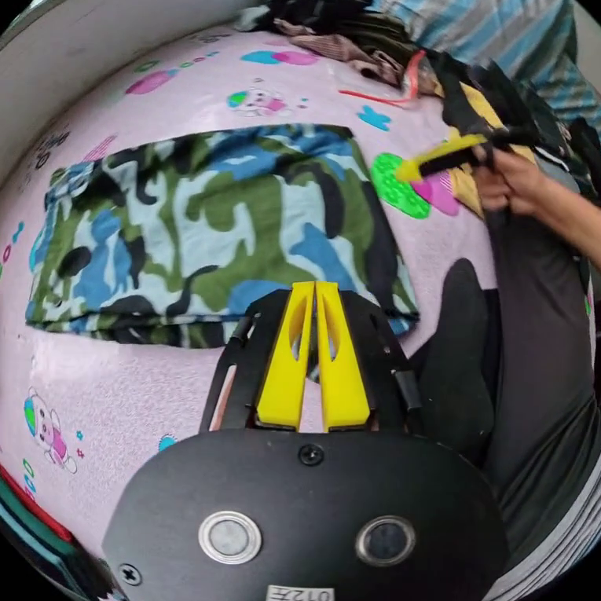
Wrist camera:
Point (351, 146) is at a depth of 30.6 centimeters.
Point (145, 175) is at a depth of 25.1 centimeters.
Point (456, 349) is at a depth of 22.6 centimeters.
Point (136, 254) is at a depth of 22.8 centimeters.
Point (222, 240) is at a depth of 25.1 centimeters.
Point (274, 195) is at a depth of 27.4 centimeters.
